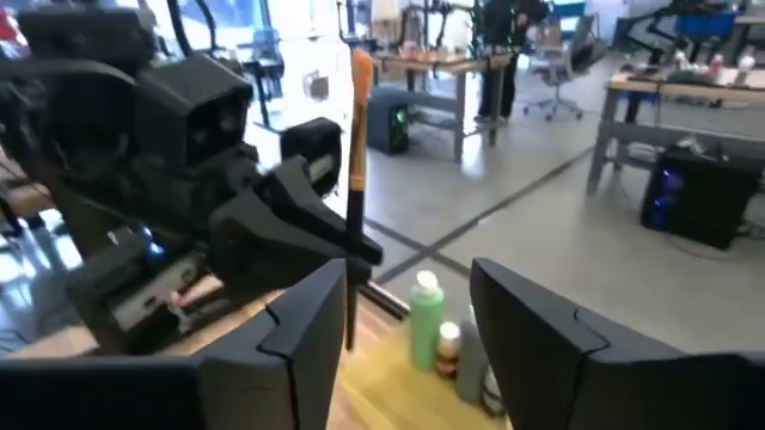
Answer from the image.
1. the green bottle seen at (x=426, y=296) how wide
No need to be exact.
about 47 millimeters
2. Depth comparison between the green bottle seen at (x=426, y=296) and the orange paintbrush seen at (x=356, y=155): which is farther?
the green bottle
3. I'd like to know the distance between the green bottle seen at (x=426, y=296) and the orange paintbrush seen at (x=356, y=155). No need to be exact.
about 413 millimeters
